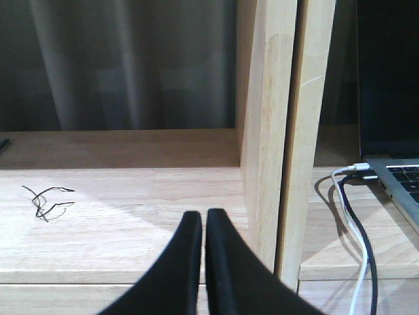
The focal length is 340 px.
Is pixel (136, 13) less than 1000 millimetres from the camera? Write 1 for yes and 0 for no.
1
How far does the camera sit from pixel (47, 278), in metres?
0.314 metres.
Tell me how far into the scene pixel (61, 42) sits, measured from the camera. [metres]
0.572 metres.
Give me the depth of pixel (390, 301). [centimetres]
33.2 centimetres.
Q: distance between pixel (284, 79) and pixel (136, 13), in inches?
16.2 inches.
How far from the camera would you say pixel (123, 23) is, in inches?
22.0 inches.
